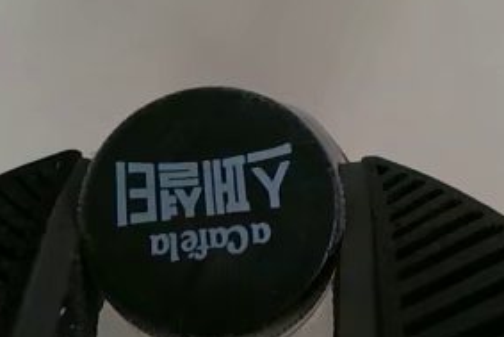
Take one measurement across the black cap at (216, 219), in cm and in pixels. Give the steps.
Physical size ≈ 3.8 cm
Endpoints: (85, 185), (331, 249)
Size in the image = √((331 - 85)² + (249 - 185)²) = 254 px
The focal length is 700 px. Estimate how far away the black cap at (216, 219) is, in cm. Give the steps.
Distance from the camera = focal length × physical size / size in the image = 700 × 3.8 / 254 = 10.5 cm
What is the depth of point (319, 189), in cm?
10.4
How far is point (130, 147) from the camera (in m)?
0.108
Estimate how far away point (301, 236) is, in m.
0.101
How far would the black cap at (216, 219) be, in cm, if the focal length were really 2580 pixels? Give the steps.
Distance from the camera = focal length × physical size / size in the image = 2580 × 3.8 / 254 = 38.6 cm
